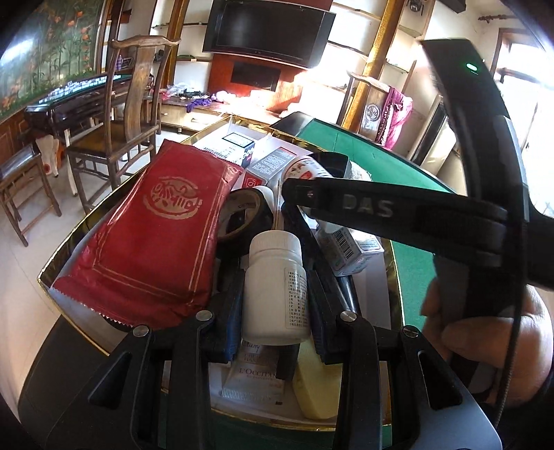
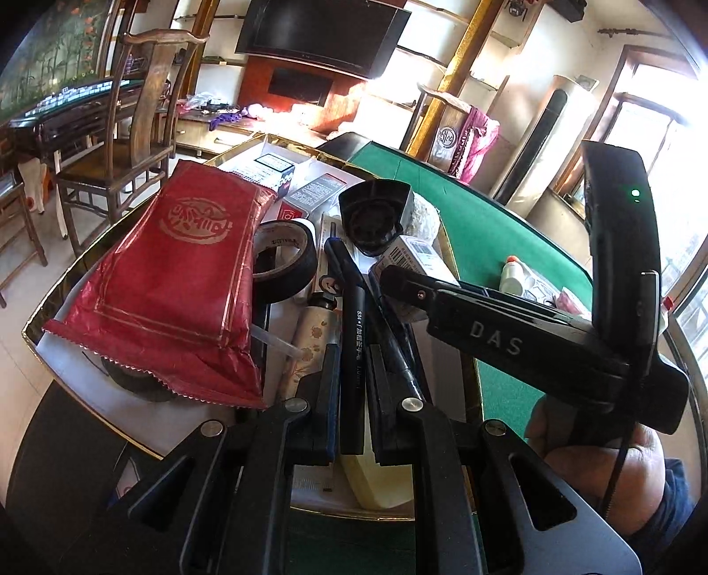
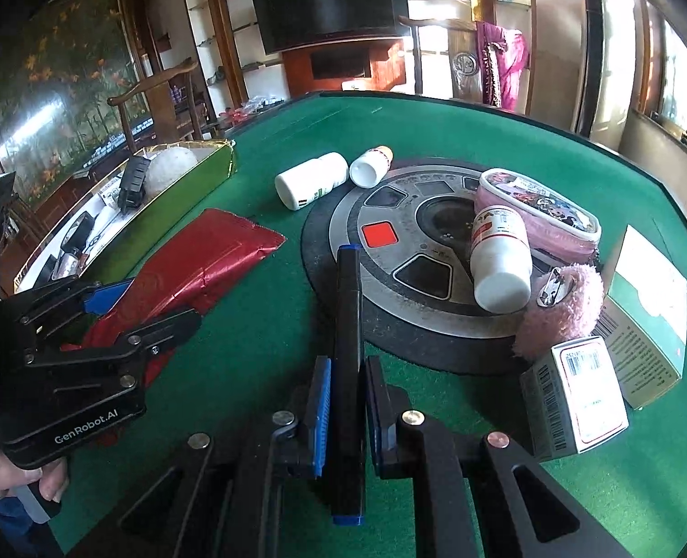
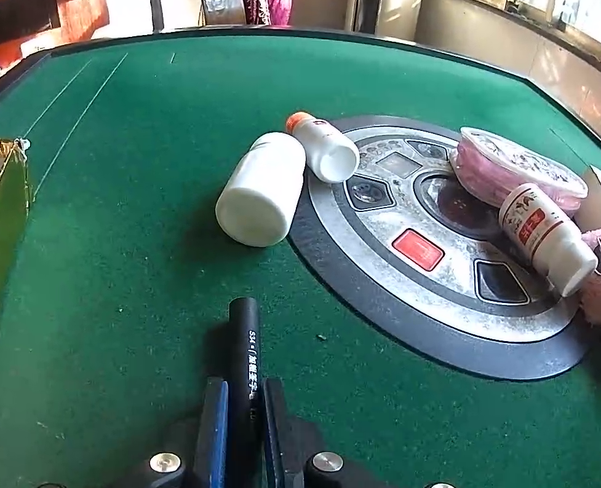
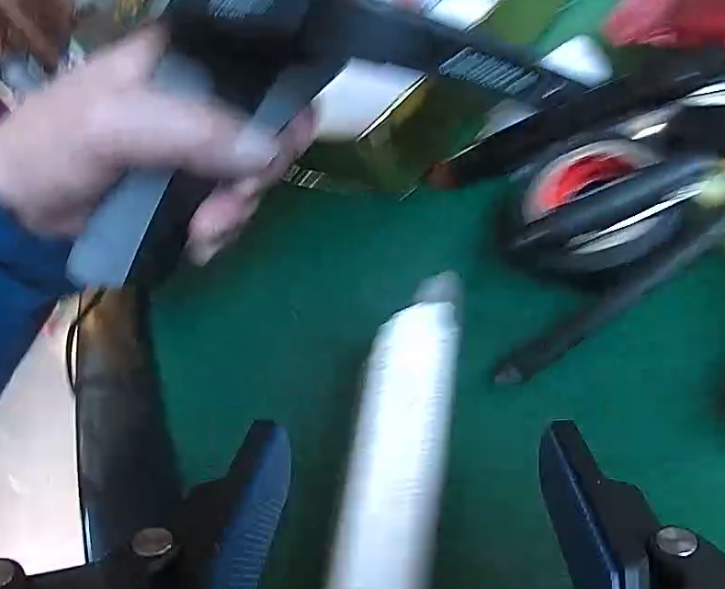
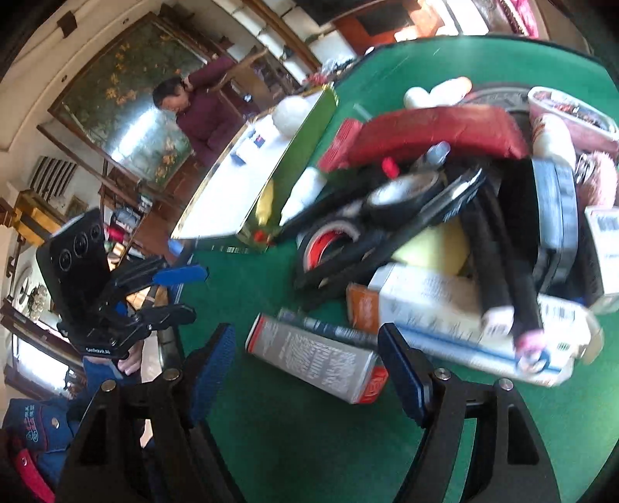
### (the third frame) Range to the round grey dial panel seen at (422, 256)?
17.6 cm

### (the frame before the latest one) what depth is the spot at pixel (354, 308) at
23.4 cm

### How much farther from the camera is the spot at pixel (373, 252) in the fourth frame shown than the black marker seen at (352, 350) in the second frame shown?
6.4 cm

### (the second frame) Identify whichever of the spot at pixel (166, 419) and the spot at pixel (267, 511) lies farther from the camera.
the spot at pixel (166, 419)

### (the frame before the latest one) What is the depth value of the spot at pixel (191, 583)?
7.1 cm

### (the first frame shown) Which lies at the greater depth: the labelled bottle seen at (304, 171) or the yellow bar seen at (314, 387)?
the labelled bottle

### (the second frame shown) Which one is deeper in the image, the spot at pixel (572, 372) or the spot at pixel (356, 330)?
the spot at pixel (356, 330)

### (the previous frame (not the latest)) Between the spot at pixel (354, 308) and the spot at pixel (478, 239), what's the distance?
5.8 cm

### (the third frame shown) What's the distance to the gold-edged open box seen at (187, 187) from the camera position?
24.9 cm

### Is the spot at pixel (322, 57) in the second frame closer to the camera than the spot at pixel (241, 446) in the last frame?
no

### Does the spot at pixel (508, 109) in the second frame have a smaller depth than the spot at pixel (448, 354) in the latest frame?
no

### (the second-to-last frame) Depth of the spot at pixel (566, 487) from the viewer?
9.3 cm

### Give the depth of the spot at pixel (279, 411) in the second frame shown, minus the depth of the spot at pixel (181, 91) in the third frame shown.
-216.2 cm

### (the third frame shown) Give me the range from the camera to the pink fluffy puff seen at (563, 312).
9.4 cm

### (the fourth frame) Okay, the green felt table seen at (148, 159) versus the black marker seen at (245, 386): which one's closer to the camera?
the black marker

